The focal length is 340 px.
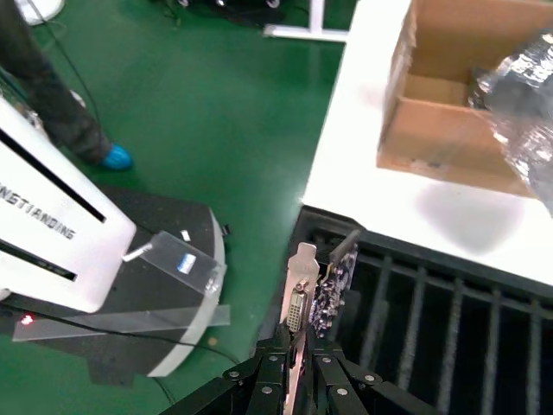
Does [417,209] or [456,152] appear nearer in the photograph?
[456,152]

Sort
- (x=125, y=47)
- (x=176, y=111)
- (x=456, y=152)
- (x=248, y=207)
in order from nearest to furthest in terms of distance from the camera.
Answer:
(x=456, y=152) < (x=248, y=207) < (x=176, y=111) < (x=125, y=47)

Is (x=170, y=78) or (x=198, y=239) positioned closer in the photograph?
(x=198, y=239)

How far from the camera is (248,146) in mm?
1462

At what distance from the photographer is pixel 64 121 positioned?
4.130 feet

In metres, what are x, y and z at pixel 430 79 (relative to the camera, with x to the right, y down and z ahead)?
(0.298, -0.255, 0.657)

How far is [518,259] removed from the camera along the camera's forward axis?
502mm

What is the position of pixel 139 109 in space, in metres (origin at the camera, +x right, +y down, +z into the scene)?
(-0.655, -0.474, 1.590)

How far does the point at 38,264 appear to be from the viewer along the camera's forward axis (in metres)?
0.698

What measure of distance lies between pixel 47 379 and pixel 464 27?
1.469 m

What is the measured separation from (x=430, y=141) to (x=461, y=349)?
277 millimetres

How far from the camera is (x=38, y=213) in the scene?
66.1 centimetres

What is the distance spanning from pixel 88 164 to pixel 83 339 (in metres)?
0.825

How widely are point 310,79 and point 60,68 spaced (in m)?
1.287

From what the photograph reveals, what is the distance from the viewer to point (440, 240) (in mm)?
523

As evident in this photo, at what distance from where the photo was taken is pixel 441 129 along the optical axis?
18.00 inches

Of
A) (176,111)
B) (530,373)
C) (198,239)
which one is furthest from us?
(176,111)

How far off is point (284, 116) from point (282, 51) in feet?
1.397

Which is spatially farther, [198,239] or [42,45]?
[42,45]

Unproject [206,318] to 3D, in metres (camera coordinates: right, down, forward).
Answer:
(-0.200, 0.305, 0.948)

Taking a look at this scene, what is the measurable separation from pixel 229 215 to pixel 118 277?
47.8 cm

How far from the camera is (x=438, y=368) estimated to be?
1.170 feet

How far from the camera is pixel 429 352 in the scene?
0.394m
